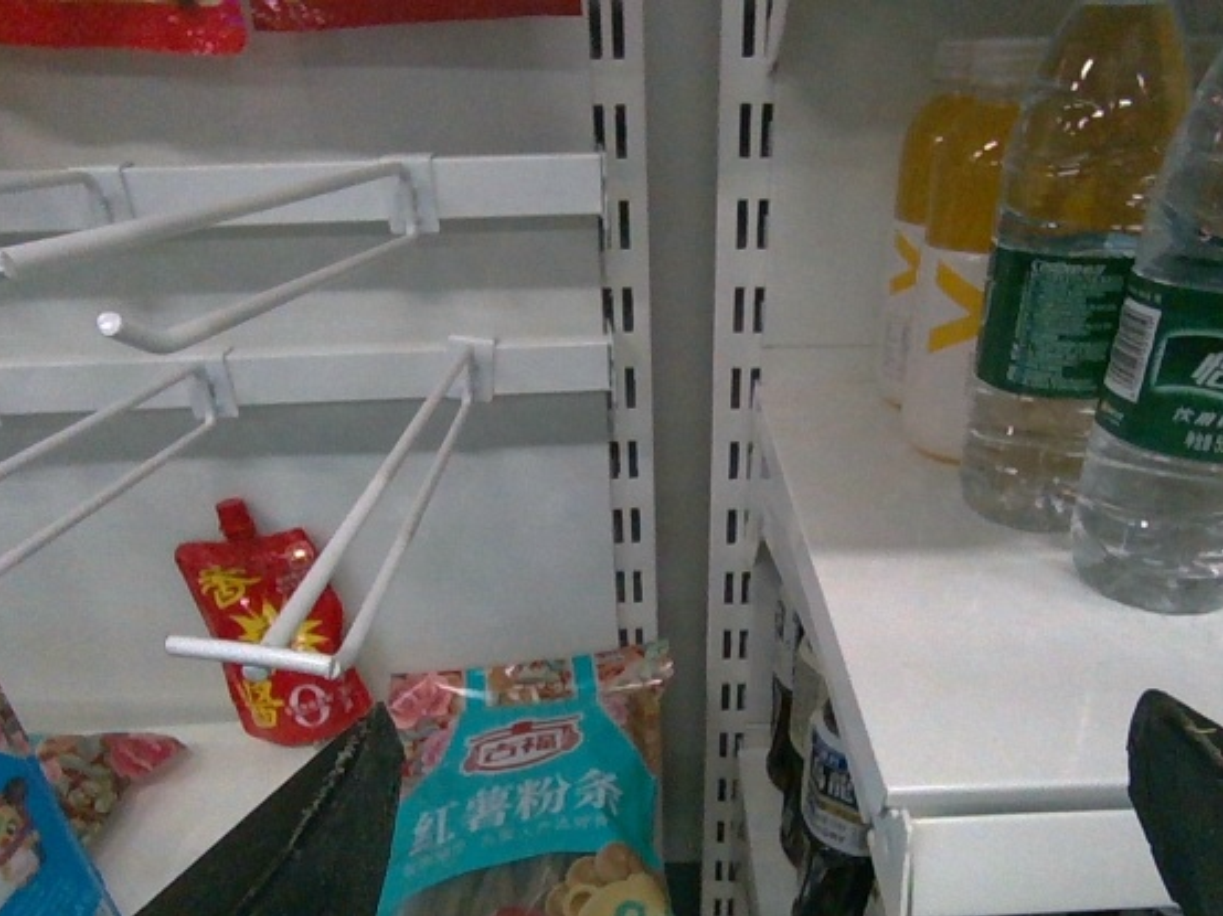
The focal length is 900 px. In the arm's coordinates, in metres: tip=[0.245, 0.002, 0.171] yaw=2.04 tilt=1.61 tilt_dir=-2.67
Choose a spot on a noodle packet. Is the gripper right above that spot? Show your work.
Noodle packet: pixel (530, 886)
Spot straight below the gripper: below the image
Gap right in the image ≈ -0.086 m
Gap up in the image ≈ 0.246 m
Image right, in the arm's axes = (cos(yaw), sin(yaw)) = (cos(2.04), sin(2.04)) = (-0.452, 0.892)
Image up, in the arm's axes = (-sin(yaw), cos(yaw)) = (-0.892, -0.452)
Move = gap right · image right + gap up · image up = -0.086 · (-0.452, 0.892) + 0.246 · (-0.892, -0.452) = (-0.181, -0.188) m
Target = tip + move = (0.245, 0.002) + (-0.181, -0.188) = (0.064, -0.186) m
Distance to move = √((-0.181)² + (-0.188)²) = 0.261 m
Lined up (within 0.02 m)? 0.261 ≥ 0.02, so no
